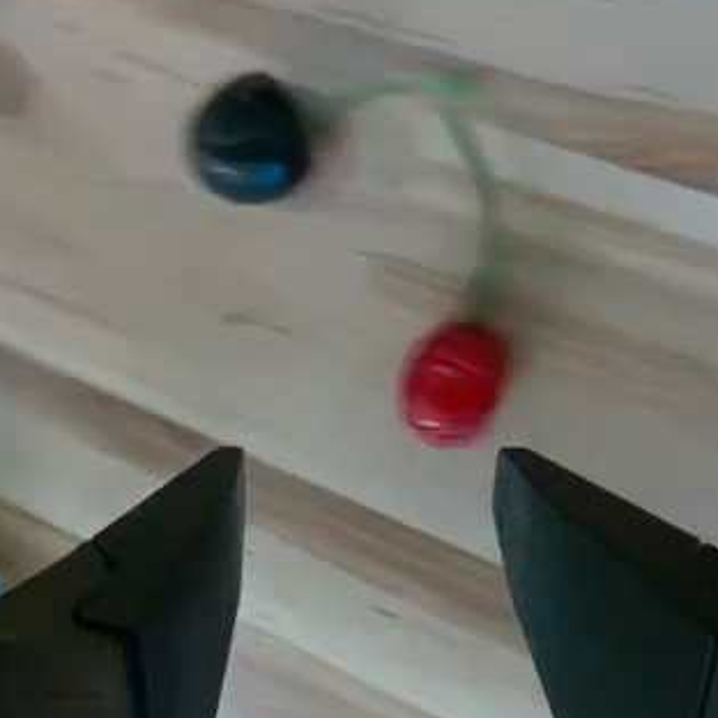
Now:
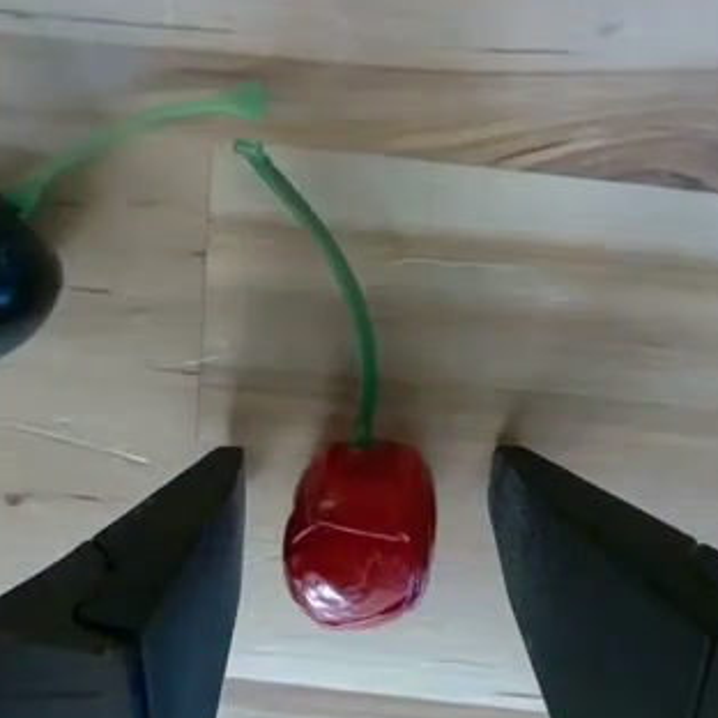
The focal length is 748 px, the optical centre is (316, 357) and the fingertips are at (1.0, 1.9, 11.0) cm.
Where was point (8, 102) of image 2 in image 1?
[316, 61]
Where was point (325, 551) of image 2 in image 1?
[427, 385]
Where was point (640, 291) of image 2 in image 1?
[694, 269]
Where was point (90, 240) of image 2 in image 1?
[339, 156]
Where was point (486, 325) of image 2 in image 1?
[578, 269]
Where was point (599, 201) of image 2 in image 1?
[676, 199]
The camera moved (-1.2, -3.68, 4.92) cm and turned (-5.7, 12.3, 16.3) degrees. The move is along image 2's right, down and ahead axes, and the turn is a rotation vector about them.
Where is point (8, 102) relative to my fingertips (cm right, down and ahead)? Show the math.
Match in image 1: (316, 61)
Lens distortion: small
Without the rotation = (316, 61) rotated by (5.7, -12.3, -16.3) degrees = (49, -4)
Disparity in y = -4 - 102 = -106 px
Pixels from centre = -4 - 357 = -361 px
Depth = (focal length × move down - pixels from centre × move ahead) / disparity = (748 × (-3.68) - (-361) × 4.92) / (-106) = (-2752.64 - (-1776.12)) / (-106) = -976.52 / (-106) = 9.2 cm
Right of the camera = (x - centre x) × depth / focal length = (8 - 316) × 9.2 / 748 = -3.8 cm
Down from the camera = (y - centre y) × depth / focal length = (102 - 357) × 9.2 / 748 = -3.1 cm
Offset = (right, down, depth) - fingertips = (-3.8, -3.1, 9.2) - (1.0, 1.9, 11.0) = (-4.8, -5.0, -1.8) cm
Is that point where the fingertips would close? no
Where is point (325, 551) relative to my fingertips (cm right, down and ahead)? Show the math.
Match in image 1: (427, 385)
Lens distortion: small
Without the rotation = (427, 385) rotated by (5.7, -12.3, -16.3) degrees = (260, 302)
Disparity in y = 302 - 551 = -249 px
Pixels from centre = 302 - 357 = -55 px
Depth = (focal length × move down - pixels from centre × move ahead) / disparity = (748 × (-3.68) - (-55) × 4.92) / (-249) = (-2752.64 - (-270.6)) / (-249) = -2482.04 / (-249) = 10.0 cm
Right of the camera = (x - centre x) × depth / focal length = (325 - 316) × 10.0 / 748 = 0.1 cm
Down from the camera = (y - centre y) × depth / focal length = (551 - 357) × 10.0 / 748 = 2.6 cm
Offset = (right, down, depth) - fingertips = (0.1, 2.6, 10.0) - (1.0, 1.9, 11.0) = (-0.9, 0.7, -1.0) cm
Is that point where the fingertips would close? yes
